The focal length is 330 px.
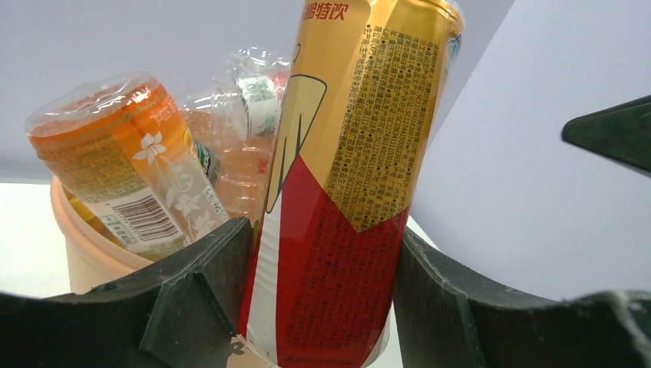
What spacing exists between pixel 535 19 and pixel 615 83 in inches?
8.03

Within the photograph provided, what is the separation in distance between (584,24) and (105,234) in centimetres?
75.3

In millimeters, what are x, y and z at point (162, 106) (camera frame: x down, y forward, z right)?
(-39, 158, -80)

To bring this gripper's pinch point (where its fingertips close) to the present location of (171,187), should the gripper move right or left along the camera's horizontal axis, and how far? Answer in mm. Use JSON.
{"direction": "left", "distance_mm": 75}

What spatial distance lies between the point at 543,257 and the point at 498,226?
0.347ft

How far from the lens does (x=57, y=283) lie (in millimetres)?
401

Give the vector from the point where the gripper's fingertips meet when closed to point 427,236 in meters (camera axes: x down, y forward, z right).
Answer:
(0.113, 0.736, 0.265)

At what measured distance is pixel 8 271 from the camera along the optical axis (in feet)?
1.290

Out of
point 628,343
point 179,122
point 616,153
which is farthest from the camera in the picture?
point 616,153

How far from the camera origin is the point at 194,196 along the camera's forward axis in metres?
0.180

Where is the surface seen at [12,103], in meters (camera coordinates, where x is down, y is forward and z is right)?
(-0.121, 0.469, -0.452)

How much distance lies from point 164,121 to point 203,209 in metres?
0.053

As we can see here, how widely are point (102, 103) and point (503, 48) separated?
77.4 cm

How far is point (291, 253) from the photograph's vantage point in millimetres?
108

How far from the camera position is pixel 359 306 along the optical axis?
0.112 meters

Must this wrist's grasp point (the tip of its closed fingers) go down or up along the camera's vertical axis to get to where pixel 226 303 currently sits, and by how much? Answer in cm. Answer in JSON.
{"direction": "down", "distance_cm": 2.2}

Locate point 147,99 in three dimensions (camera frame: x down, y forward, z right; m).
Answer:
(-0.041, 0.152, -0.084)

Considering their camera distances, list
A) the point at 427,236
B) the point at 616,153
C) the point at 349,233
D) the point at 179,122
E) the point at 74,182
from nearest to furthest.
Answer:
the point at 349,233, the point at 74,182, the point at 179,122, the point at 616,153, the point at 427,236

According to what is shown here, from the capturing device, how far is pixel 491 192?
73.2 centimetres

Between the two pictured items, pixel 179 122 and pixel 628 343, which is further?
pixel 179 122

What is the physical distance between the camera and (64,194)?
0.201 metres

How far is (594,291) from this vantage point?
0.568m

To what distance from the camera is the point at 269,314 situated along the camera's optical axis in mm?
111

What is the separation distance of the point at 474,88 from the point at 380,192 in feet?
2.514

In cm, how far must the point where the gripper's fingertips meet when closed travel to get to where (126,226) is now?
10.1

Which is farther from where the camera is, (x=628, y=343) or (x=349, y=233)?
(x=349, y=233)

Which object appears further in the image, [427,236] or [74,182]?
[427,236]
